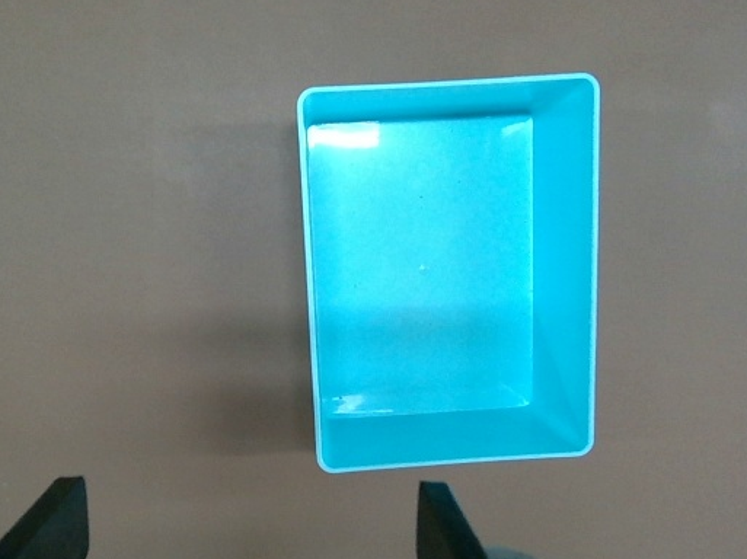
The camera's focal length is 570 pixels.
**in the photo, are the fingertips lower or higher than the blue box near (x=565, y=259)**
lower

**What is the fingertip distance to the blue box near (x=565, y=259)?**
roughly 44.6 centimetres

